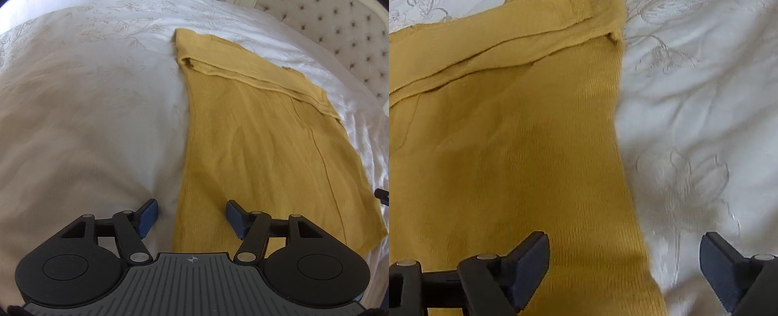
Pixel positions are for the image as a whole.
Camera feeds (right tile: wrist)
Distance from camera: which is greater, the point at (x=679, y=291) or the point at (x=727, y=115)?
the point at (x=727, y=115)
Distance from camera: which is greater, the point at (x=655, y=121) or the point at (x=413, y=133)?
the point at (x=413, y=133)
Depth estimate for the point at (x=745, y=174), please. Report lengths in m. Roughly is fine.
roughly 0.19 metres
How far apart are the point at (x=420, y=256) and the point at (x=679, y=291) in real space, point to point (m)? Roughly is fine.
roughly 0.15 metres
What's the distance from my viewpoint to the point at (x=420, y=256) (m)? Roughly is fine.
roughly 0.21 metres
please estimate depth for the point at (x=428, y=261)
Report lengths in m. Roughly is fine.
roughly 0.20 metres
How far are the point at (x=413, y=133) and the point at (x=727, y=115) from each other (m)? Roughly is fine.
roughly 0.25 metres
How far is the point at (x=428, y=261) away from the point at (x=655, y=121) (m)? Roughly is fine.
roughly 0.17 metres
